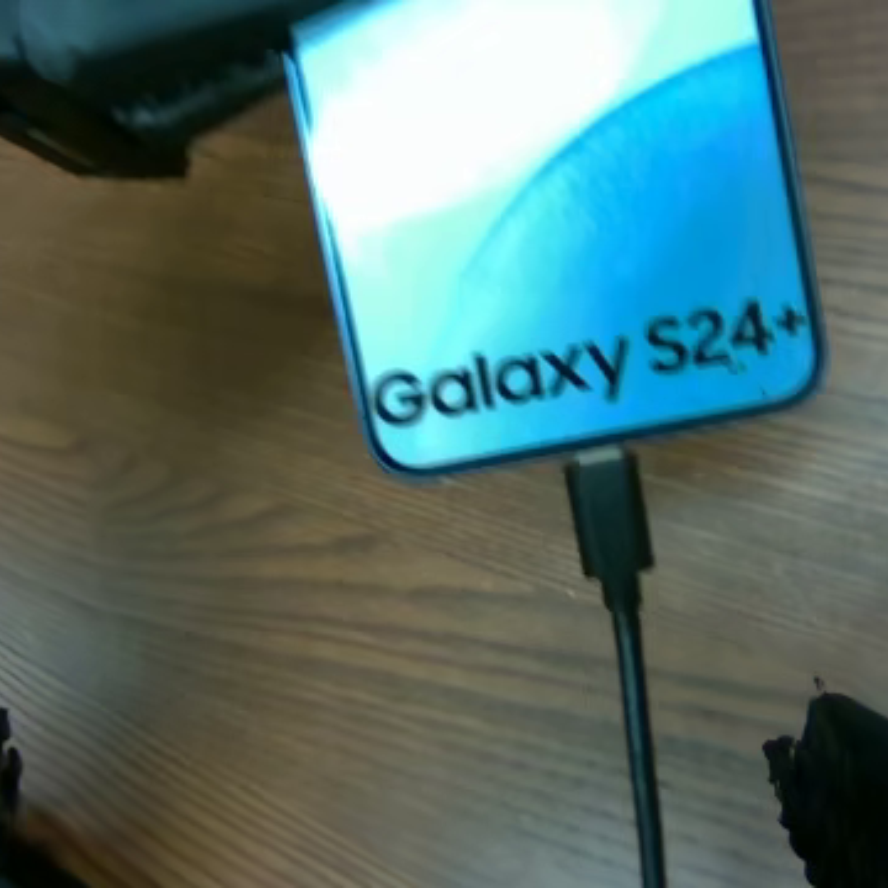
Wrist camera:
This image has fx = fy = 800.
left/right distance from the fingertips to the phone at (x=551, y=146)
About 2.1 centimeters to the right, I think.

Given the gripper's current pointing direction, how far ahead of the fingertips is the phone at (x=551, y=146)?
Something like 6.2 centimeters.

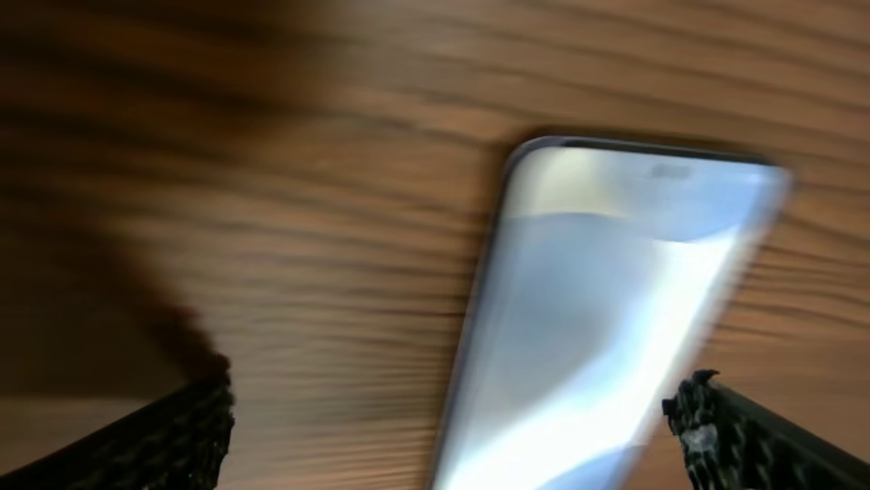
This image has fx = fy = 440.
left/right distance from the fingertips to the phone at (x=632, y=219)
About 4.7 centimeters to the right, I think.

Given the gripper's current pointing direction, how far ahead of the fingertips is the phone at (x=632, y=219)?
Something like 2.5 centimeters.

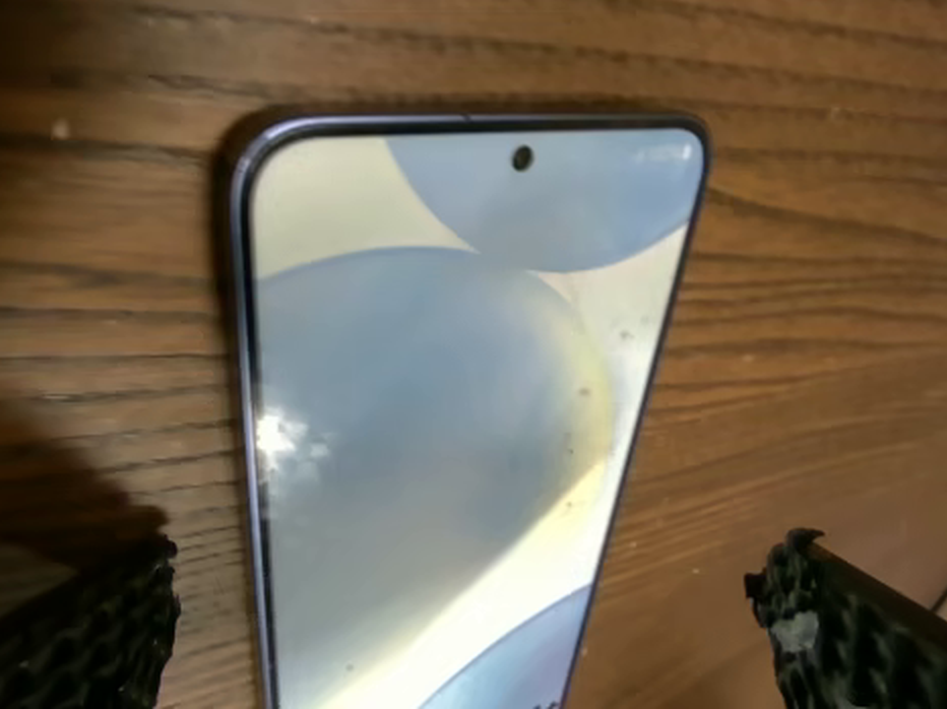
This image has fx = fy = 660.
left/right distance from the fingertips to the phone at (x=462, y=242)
About 0.4 centimeters to the right, I think.

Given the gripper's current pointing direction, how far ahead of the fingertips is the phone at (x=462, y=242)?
Something like 1.7 centimeters.

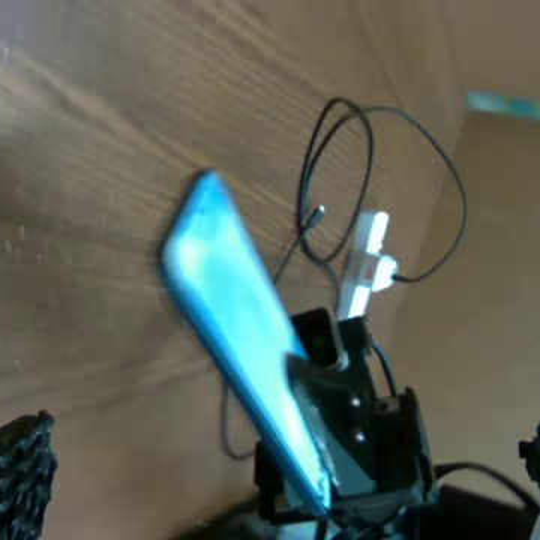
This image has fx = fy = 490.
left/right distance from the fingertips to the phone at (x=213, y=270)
About 2.3 centimeters to the left, I think.

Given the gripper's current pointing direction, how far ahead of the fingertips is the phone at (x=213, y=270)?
Something like 9.2 centimeters.

